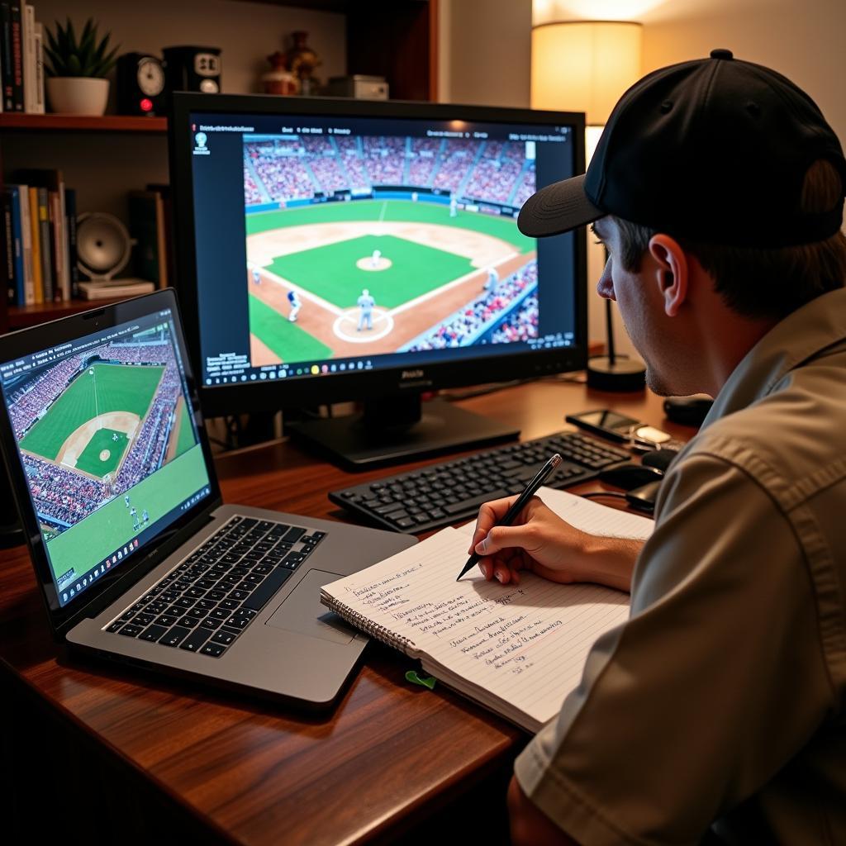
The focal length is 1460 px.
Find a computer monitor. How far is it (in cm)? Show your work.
Location: (373, 259)
Edges: (176, 225), (586, 301)
Size in the image = √((586 − 176)² + (301 − 225)²) = 417 px
Physical size ≈ 47.6 cm
Distance from the camera = focal length × physical size ÷ size in the image = 1460 × 47.6 ÷ 417 = 166.7 cm
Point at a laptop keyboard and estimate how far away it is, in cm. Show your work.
Location: (219, 587)
Edges: (125, 636), (320, 531)
Size in the image = √((320 − 125)² + (636 − 531)²) = 221 px
Physical size ≈ 20.3 cm
Distance from the camera = focal length × physical size ÷ size in the image = 1460 × 20.3 ÷ 221 = 134.1 cm
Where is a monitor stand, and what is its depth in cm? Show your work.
Location: (396, 431)
Edges: (285, 433), (519, 430)
Size in the image = √((519 − 285)² + (433 − 430)²) = 234 px
Physical size ≈ 28.1 cm
Distance from the camera = focal length × physical size ÷ size in the image = 1460 × 28.1 ÷ 234 = 175.3 cm
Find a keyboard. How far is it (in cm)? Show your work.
Location: (473, 481)
Edges: (337, 503), (624, 450)
Size in the image = √((624 − 337)² + (503 − 450)²) = 292 px
Physical size ≈ 31.4 cm
Distance from the camera = focal length × physical size ÷ size in the image = 1460 × 31.4 ÷ 292 = 157.0 cm
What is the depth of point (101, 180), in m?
2.31
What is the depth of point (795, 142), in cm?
112.5
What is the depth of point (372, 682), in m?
1.24
